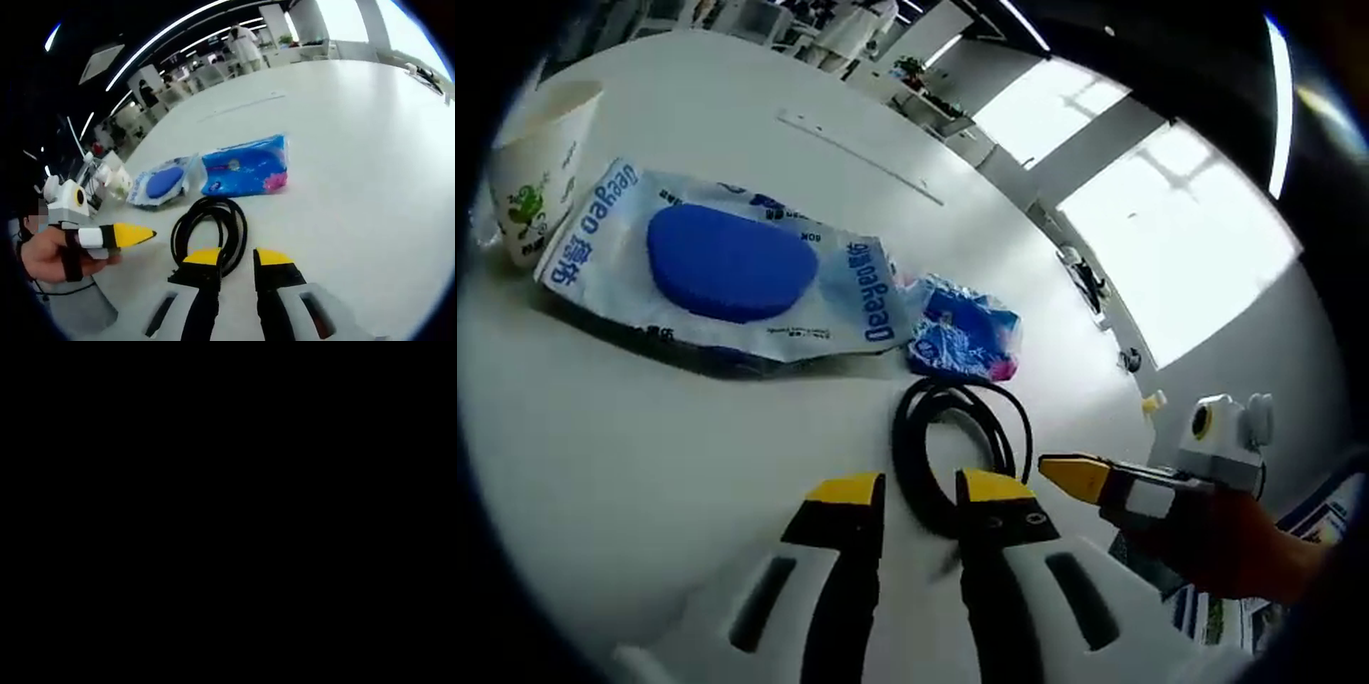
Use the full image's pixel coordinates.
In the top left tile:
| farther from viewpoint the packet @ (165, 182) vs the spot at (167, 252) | the packet @ (165, 182) |
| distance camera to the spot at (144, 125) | 333.2 centimetres |
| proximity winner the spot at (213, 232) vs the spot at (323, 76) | the spot at (213, 232) |
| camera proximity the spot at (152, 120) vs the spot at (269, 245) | the spot at (269, 245) |
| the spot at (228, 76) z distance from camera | 228.7 centimetres |
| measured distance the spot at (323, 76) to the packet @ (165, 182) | 62.1 centimetres |
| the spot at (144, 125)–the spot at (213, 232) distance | 418.2 centimetres |
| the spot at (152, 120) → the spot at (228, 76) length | 222.1 centimetres |
